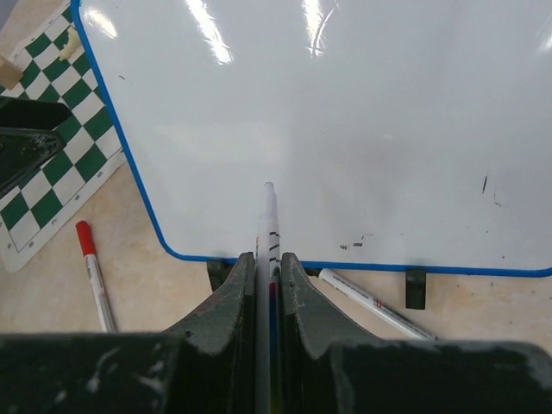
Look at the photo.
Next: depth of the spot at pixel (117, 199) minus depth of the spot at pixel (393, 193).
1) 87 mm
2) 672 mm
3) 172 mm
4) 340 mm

3

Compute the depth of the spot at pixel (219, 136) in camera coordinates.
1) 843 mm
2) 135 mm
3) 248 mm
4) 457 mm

3

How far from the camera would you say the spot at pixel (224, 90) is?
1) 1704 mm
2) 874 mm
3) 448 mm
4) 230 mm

4

